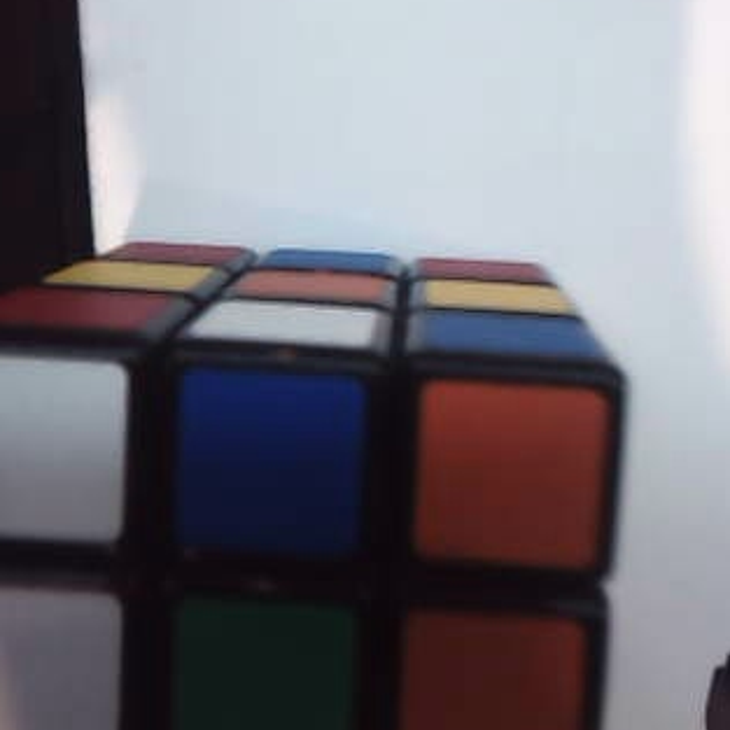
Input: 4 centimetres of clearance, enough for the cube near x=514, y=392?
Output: yes
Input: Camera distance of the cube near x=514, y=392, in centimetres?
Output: 8.5 centimetres
